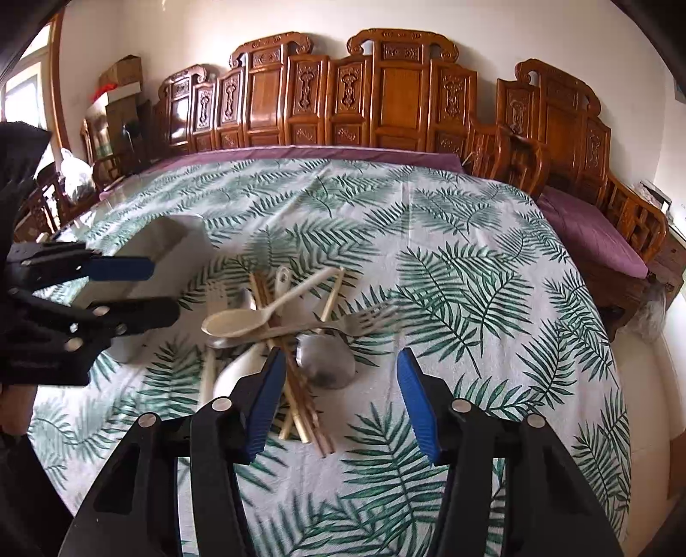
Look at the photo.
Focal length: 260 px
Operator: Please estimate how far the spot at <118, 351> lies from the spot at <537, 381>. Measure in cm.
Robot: 41.5 centimetres
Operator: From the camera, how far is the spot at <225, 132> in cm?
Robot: 126.1 centimetres
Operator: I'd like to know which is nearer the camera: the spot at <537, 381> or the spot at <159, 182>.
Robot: the spot at <537, 381>
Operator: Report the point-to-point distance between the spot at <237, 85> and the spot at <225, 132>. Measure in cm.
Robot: 30.6 centimetres
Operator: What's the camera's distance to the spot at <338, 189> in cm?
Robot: 47.3 centimetres
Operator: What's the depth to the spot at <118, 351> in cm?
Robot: 19.5 centimetres
